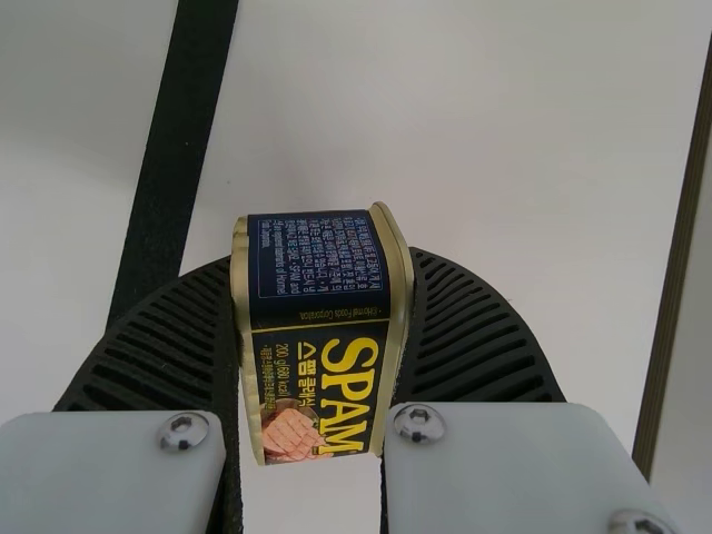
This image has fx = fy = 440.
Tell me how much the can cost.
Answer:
I can't tell what the can cost from the photo.
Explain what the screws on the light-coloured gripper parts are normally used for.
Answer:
Screws like these are normally used to fasten parts together.
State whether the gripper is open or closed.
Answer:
Partly open, around a can
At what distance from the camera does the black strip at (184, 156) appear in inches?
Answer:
7.5 inches
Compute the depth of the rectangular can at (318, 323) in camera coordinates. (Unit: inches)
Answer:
4.2 inches
